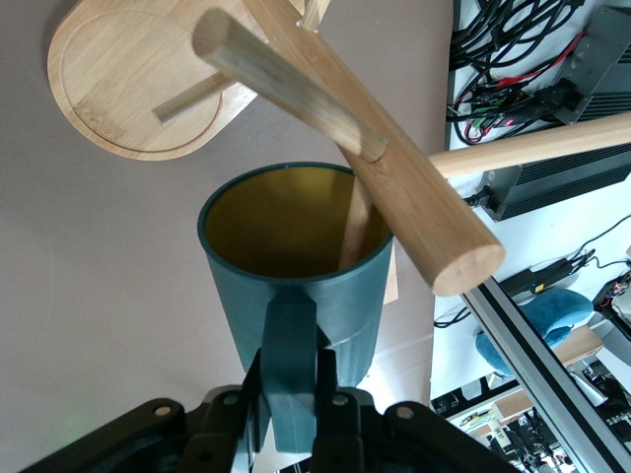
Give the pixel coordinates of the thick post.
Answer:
395,177
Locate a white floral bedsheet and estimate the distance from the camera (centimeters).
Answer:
not visible
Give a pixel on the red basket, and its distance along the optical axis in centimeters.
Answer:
red basket not found
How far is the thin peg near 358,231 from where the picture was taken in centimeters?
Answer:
approx. 14.2 centimetres
